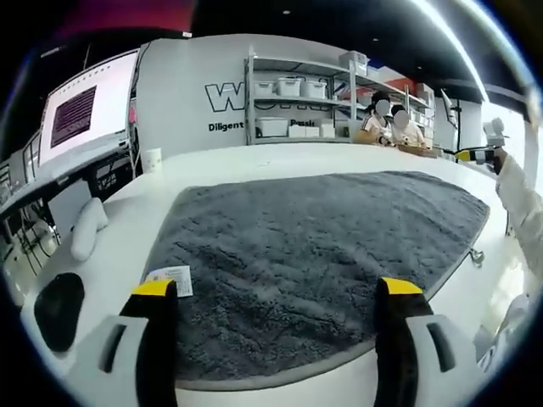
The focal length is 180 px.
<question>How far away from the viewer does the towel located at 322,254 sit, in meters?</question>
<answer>About 0.16 m</answer>
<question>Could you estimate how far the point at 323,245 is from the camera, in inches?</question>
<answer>About 7 in</answer>
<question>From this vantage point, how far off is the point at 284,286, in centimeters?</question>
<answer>About 12 cm</answer>
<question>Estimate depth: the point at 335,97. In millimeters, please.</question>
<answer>About 2393 mm</answer>
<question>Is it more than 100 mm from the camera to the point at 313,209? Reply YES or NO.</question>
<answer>YES</answer>
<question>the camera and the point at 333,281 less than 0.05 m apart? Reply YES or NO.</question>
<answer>NO</answer>
